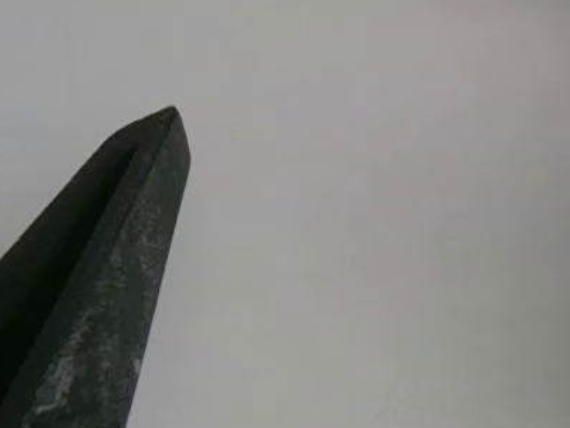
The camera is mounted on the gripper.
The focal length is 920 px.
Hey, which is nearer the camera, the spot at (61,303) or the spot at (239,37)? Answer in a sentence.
The spot at (61,303) is closer to the camera.
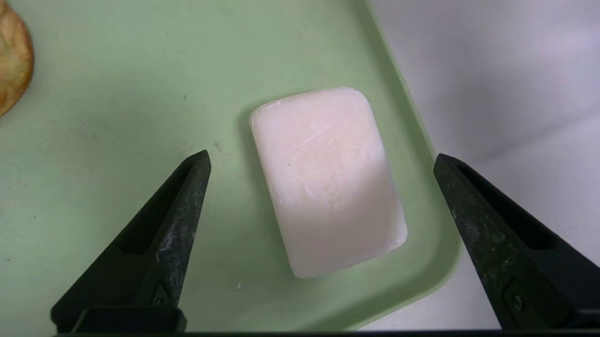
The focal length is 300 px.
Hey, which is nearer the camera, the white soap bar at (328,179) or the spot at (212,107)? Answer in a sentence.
The white soap bar at (328,179) is closer to the camera.
